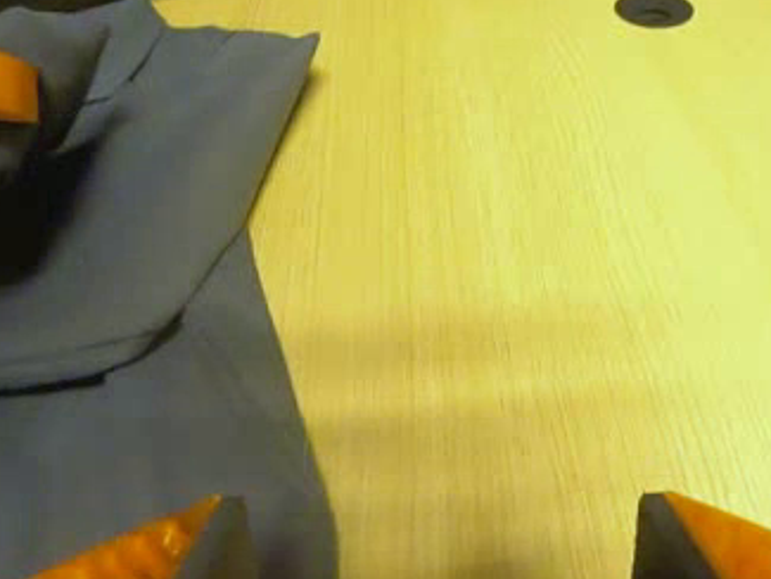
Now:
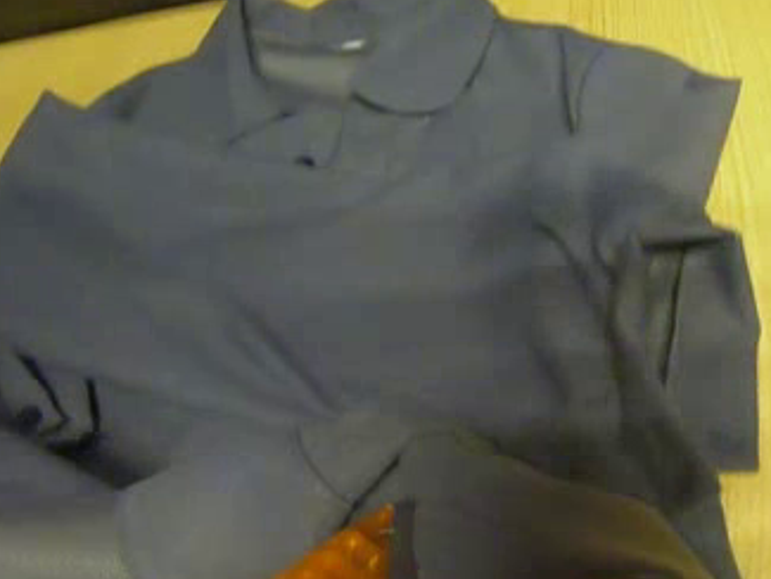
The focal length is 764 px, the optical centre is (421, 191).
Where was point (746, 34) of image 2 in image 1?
[359, 23]
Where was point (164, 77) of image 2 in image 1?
out of view
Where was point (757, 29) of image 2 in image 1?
[370, 19]
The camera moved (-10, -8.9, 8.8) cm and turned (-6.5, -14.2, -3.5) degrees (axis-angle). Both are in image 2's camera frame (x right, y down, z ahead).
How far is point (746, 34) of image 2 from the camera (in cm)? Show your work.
In image 1: (359, 23)
Lens distortion: too large to triangulate
Depth ≈ 42.7 cm
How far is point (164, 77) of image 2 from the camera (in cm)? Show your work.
In image 1: out of view, so can't triangulate
Depth ≈ 52.8 cm
